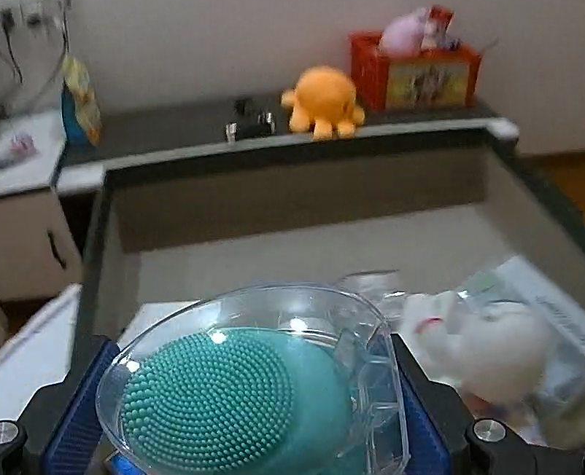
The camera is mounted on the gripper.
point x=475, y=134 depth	30.9 cm
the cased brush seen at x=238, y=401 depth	8.8 cm
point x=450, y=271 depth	27.1 cm
